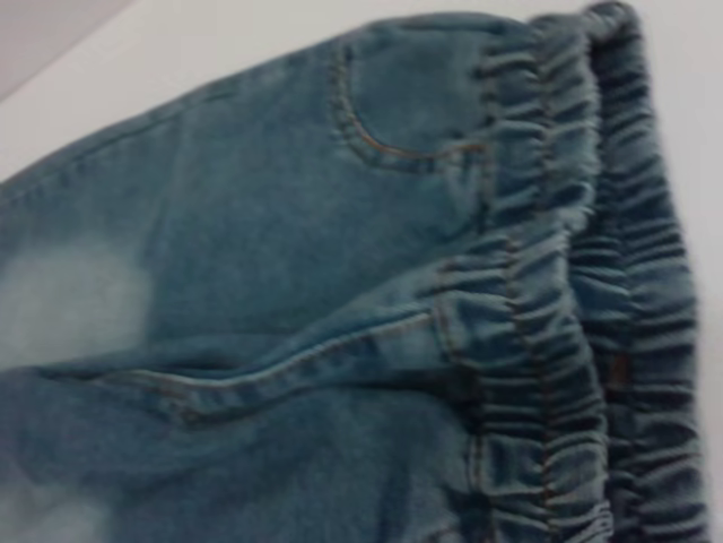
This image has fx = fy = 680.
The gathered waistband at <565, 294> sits 21.2 centimetres from the camera.
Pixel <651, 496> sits 21.3 centimetres from the camera.
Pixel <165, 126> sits 40.1 centimetres from the camera.
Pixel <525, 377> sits 22.1 centimetres from the camera.
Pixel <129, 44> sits 47.1 centimetres from the camera.
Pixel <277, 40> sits 37.2 centimetres from the camera.
